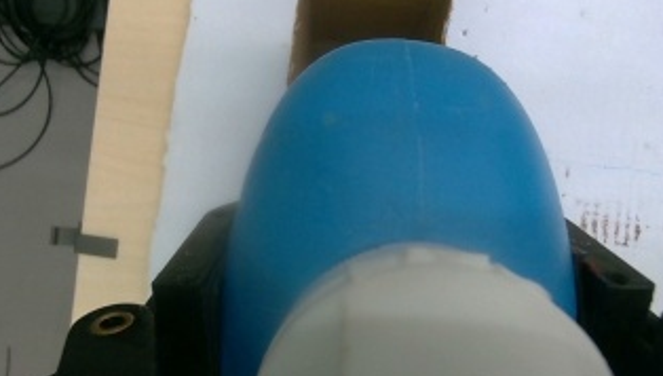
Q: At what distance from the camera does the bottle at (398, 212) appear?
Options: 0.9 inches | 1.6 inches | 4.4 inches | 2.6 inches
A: 2.6 inches
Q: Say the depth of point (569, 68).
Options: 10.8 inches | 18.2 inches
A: 18.2 inches
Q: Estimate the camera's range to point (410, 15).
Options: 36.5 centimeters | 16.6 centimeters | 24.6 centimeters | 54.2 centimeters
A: 36.5 centimeters
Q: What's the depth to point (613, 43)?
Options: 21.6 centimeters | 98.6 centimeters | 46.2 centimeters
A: 46.2 centimeters
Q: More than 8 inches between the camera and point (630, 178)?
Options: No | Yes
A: Yes
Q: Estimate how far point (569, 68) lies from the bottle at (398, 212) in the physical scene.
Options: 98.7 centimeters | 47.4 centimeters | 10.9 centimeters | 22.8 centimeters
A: 47.4 centimeters
